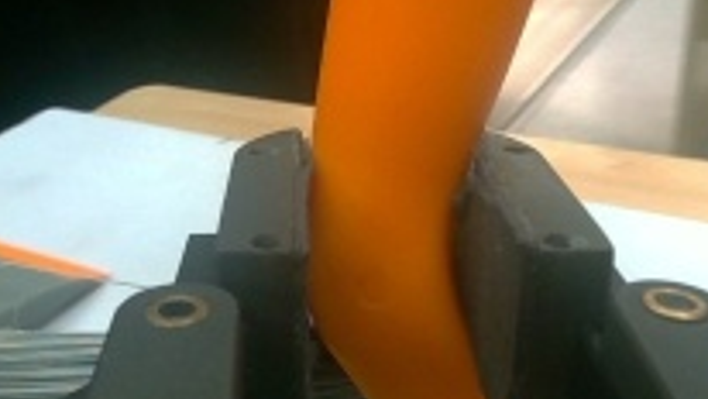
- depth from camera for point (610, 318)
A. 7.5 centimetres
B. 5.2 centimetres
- A
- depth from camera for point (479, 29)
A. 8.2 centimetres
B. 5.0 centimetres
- A
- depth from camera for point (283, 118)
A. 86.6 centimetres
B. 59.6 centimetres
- B
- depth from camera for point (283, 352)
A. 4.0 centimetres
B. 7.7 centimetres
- B
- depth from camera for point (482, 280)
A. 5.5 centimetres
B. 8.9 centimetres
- B
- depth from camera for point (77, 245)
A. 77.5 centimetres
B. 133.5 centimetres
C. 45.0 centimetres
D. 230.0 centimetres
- C
